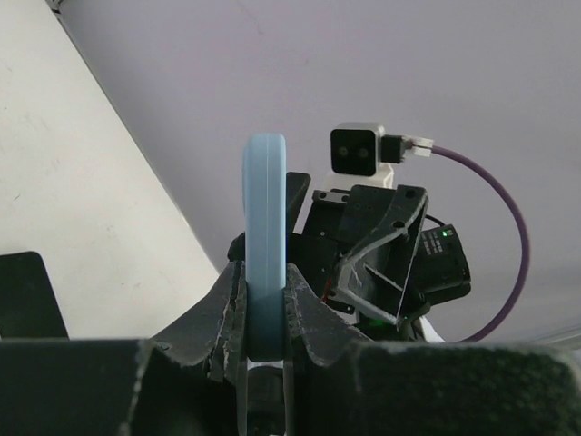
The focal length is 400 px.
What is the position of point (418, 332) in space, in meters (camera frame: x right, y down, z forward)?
(0.124, 0.112, 0.387)

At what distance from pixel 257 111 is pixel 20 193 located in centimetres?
40.2

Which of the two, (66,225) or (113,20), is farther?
(113,20)

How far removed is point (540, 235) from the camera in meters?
0.668

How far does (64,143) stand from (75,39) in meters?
0.305

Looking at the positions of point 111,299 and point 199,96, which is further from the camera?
point 199,96

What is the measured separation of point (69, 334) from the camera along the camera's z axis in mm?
443

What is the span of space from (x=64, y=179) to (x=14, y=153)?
0.069m

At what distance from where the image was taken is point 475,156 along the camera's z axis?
0.656 meters

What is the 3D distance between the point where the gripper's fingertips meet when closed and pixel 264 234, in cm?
3.4

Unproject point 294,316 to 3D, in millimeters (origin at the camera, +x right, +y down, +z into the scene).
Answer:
(1, 23, 91)

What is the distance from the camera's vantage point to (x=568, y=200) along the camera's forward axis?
643 millimetres

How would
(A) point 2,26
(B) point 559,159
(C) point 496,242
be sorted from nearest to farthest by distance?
(A) point 2,26
(B) point 559,159
(C) point 496,242

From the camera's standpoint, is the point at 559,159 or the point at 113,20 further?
the point at 113,20

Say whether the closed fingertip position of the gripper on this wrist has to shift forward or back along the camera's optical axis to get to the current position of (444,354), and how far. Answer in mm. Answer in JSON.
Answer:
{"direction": "back", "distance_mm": 116}

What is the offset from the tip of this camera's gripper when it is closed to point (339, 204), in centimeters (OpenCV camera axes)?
(4.9, -3.1, 18.3)

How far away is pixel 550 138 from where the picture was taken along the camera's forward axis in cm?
62.3

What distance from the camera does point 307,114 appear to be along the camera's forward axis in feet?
2.282

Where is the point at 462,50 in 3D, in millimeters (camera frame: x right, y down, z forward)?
(264, -257, 616)

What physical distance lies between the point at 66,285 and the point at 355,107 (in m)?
0.514

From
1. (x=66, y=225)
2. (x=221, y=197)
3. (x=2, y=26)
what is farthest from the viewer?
(x=221, y=197)

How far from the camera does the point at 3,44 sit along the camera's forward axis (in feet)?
1.784

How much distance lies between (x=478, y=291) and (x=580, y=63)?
1.277 ft

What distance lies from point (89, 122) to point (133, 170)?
10.5 cm

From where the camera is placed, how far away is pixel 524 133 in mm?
630

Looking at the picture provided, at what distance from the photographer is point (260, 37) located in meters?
0.678

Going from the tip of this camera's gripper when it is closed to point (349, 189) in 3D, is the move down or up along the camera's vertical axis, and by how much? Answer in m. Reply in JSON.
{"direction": "up", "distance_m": 0.045}
